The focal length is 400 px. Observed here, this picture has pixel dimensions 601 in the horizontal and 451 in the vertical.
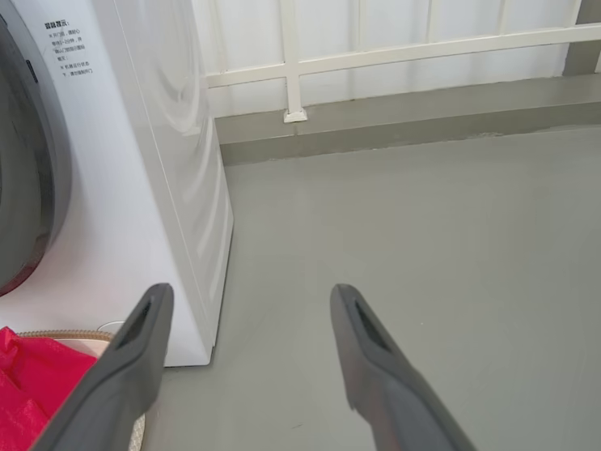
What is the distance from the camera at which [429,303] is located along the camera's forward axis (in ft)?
2.502

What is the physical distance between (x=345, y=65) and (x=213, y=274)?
94.9cm

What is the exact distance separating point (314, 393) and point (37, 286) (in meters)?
0.441

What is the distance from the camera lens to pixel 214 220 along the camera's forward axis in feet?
2.595

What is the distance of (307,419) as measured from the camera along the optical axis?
1.872ft

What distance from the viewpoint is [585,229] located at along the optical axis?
36.23 inches

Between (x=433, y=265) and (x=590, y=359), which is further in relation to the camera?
(x=433, y=265)

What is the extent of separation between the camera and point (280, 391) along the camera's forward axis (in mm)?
611

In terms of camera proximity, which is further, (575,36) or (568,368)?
(575,36)

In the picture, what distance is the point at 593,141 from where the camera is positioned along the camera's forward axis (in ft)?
4.187

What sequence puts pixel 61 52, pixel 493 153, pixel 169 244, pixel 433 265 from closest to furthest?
1. pixel 61 52
2. pixel 169 244
3. pixel 433 265
4. pixel 493 153

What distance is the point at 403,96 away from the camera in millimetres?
1551

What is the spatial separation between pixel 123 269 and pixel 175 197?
0.400ft

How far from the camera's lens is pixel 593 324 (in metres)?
0.699

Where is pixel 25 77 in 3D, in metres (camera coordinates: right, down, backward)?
(-0.251, -0.137, -0.341)

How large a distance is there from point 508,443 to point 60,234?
641mm

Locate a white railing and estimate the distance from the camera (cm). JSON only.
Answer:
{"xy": [441, 48], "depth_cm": 137.7}

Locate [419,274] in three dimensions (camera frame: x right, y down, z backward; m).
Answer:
(0.233, 0.100, -0.833)
